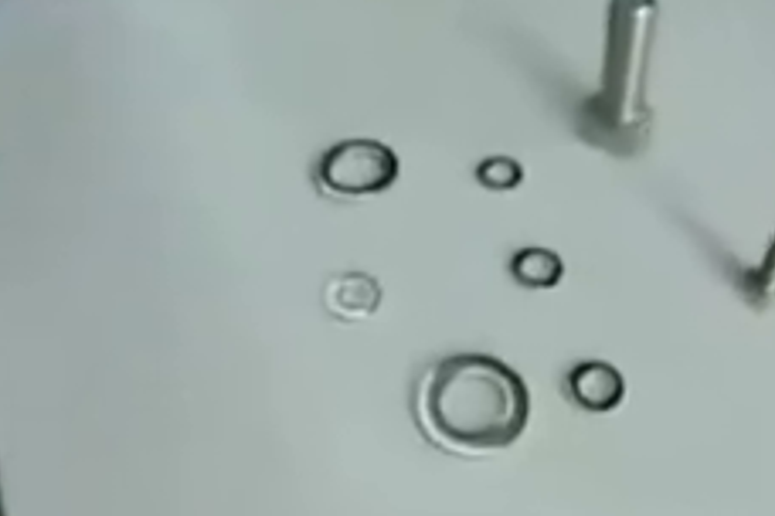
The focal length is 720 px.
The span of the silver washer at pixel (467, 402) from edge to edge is 3.5 cm.
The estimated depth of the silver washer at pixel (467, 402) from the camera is 22.3 cm.
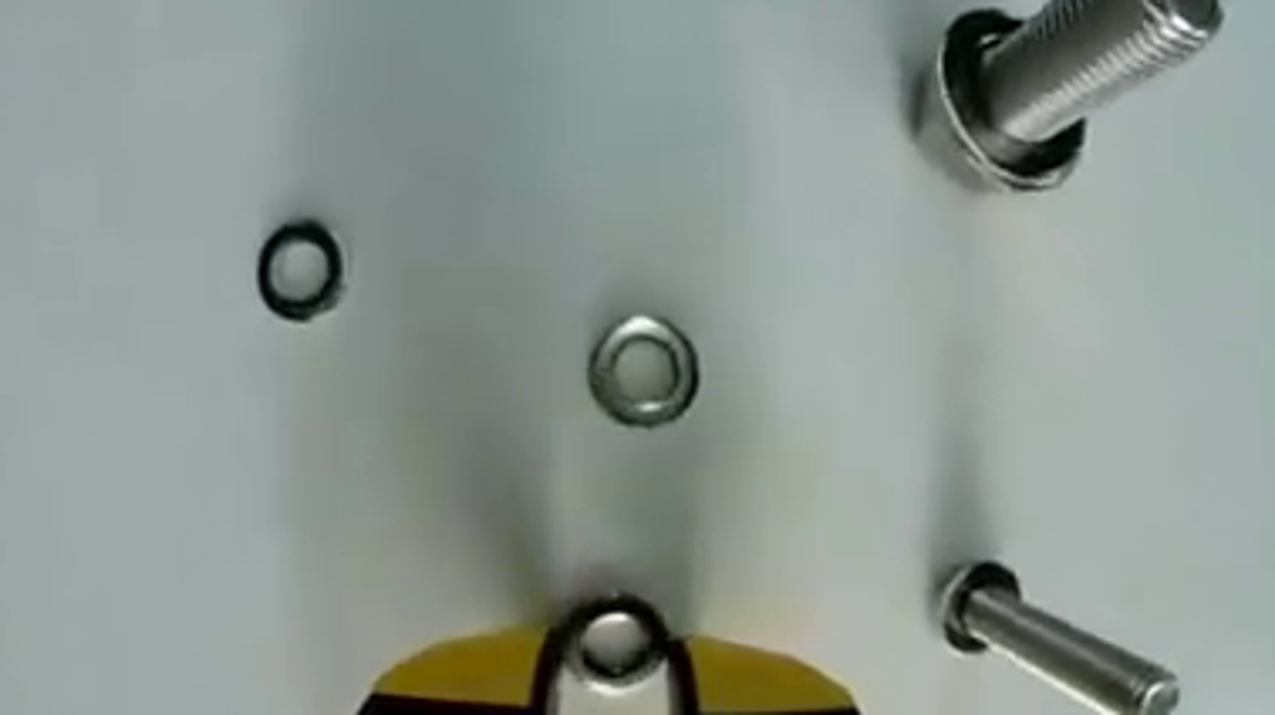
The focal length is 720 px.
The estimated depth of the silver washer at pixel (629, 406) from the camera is 12.7 cm.
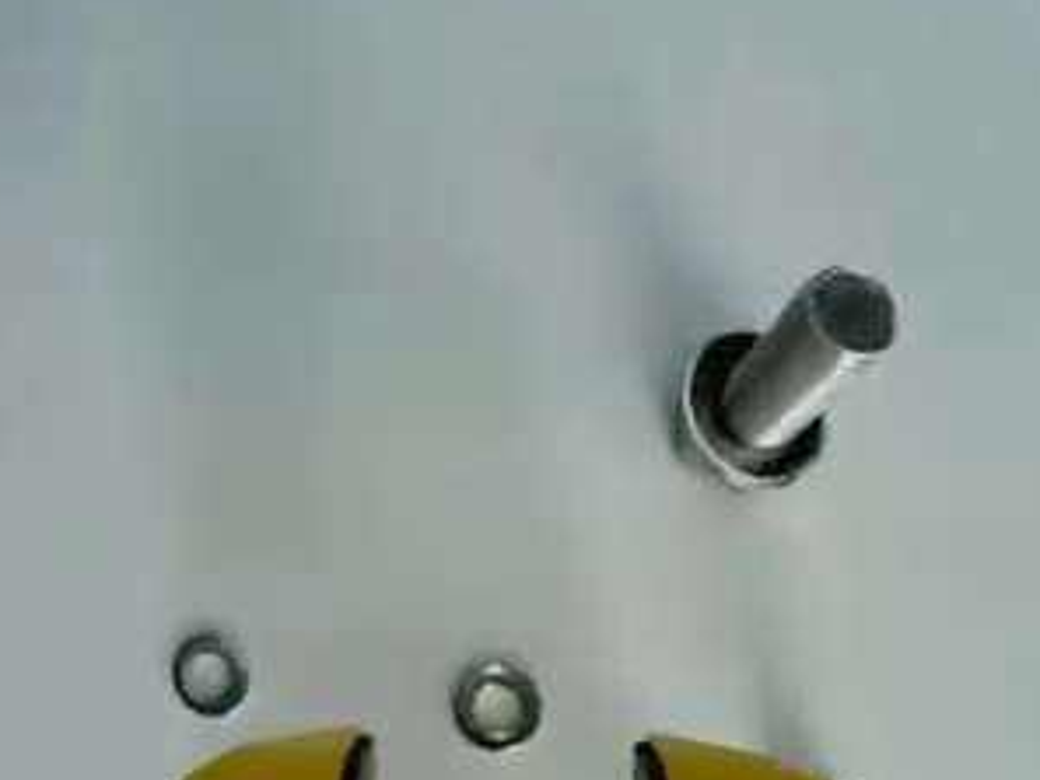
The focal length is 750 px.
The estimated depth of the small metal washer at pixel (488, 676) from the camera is 15.8 cm.
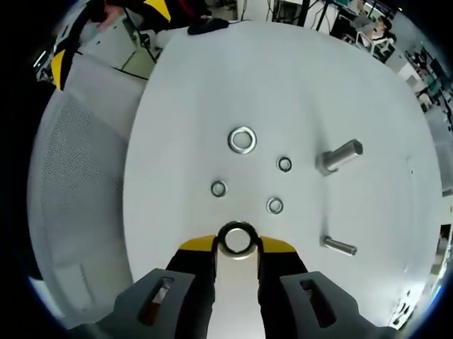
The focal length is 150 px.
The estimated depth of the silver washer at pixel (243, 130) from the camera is 18.0 cm.
